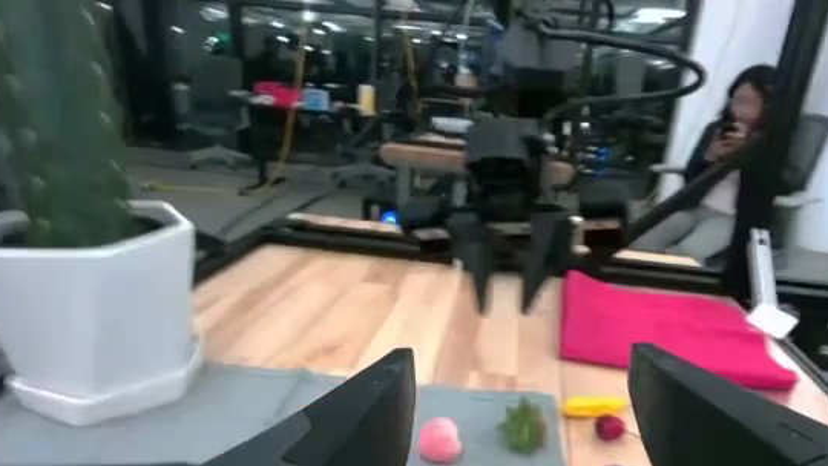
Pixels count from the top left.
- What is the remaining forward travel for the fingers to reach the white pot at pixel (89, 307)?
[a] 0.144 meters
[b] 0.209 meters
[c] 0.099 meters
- b
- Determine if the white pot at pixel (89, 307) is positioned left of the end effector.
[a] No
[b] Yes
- b
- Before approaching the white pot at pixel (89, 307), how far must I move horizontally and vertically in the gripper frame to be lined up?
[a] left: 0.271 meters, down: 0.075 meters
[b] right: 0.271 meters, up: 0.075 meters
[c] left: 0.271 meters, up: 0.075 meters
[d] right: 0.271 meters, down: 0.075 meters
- a
